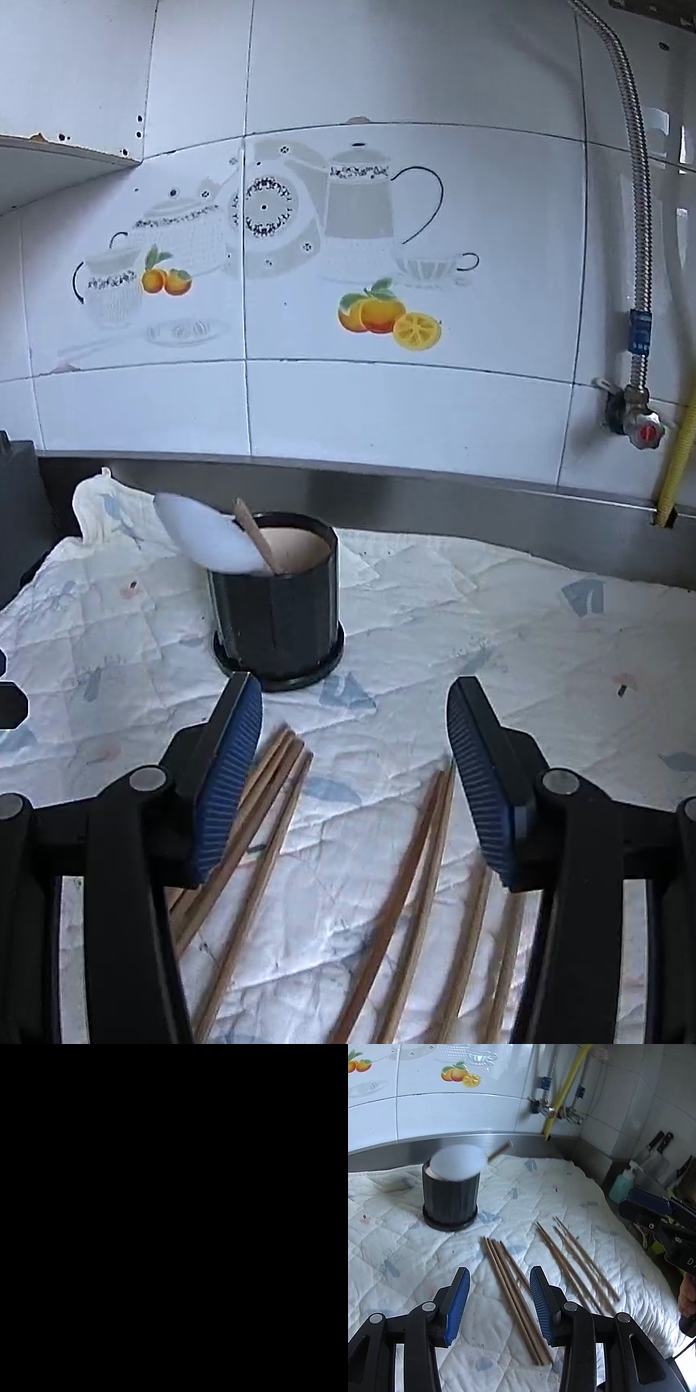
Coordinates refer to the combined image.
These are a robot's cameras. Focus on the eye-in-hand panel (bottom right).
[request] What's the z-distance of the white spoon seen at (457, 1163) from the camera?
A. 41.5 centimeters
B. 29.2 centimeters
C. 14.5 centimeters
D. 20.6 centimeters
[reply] D
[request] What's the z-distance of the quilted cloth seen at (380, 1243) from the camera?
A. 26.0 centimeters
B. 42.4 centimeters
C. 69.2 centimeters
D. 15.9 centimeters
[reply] A
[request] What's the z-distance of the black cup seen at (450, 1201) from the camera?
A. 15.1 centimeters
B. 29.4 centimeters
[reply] B
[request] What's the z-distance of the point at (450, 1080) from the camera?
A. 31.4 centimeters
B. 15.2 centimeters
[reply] A
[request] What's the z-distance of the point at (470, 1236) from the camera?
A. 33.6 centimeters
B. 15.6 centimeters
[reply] A
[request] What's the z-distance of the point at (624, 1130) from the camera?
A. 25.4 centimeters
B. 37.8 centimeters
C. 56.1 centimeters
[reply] C
